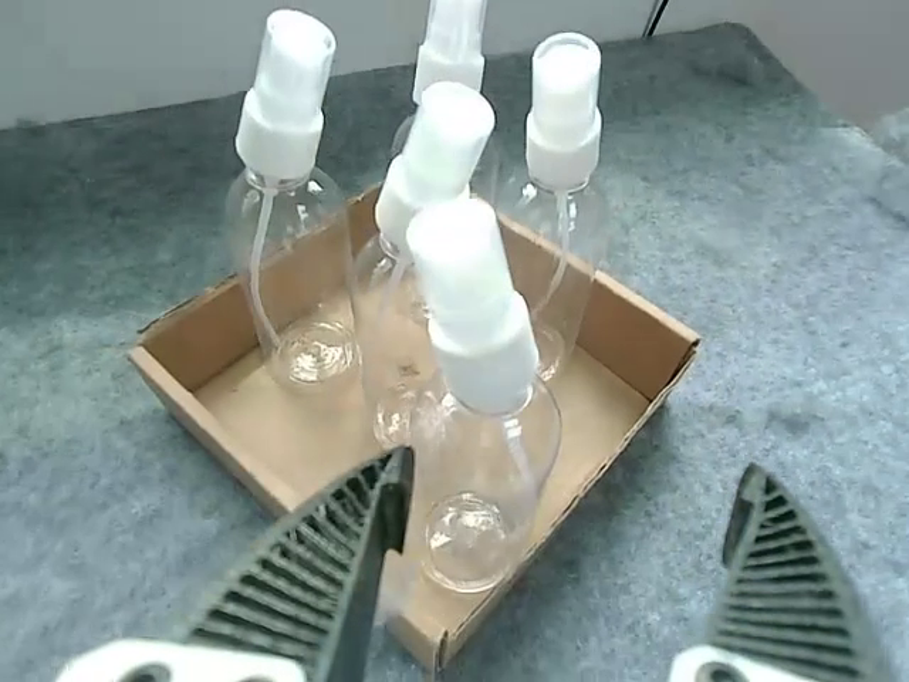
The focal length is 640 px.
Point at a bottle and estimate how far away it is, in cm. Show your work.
Pixel: (289, 230)
Edges: (226, 205), (342, 196)
Size in pixels = sqrt((342 - 226)^2 + (205 - 196)^2) = 116 px
Physical size: about 3.8 cm
Distance from the camera = focal length * physical size / size in pixels = 640 * 3.8 / 116 = 21.0 cm
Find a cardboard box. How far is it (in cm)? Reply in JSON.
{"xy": [286, 444], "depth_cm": 25.6}
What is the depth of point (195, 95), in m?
0.393
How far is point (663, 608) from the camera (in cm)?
23.0
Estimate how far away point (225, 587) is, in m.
0.087
